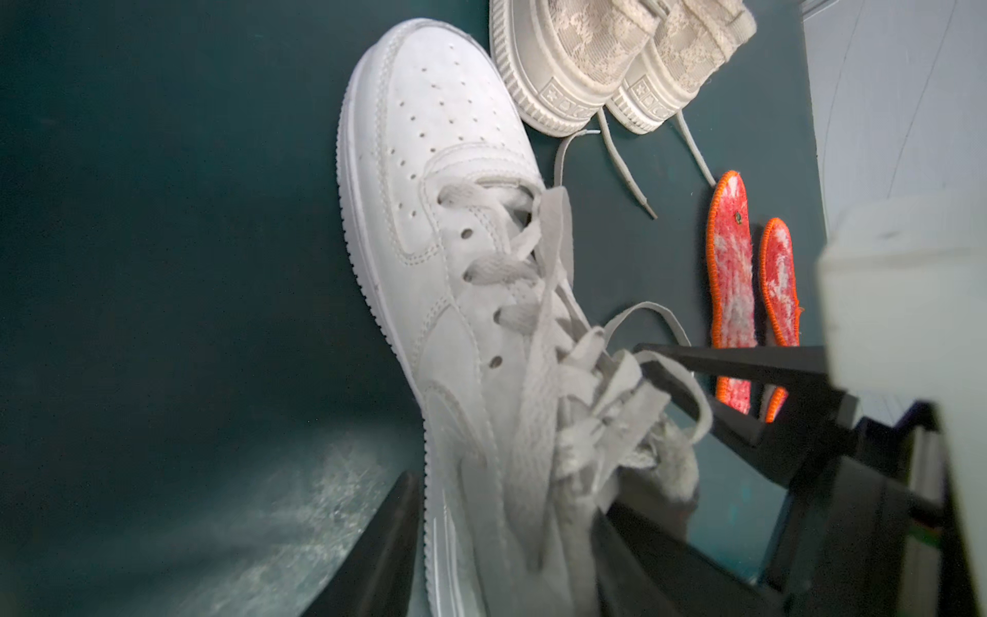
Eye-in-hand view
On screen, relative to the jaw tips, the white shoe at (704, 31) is higher.
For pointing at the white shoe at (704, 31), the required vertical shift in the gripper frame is up.
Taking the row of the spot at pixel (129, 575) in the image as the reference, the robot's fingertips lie above it.
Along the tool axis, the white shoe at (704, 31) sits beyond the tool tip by 19.0 cm.
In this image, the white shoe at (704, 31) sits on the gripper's right.
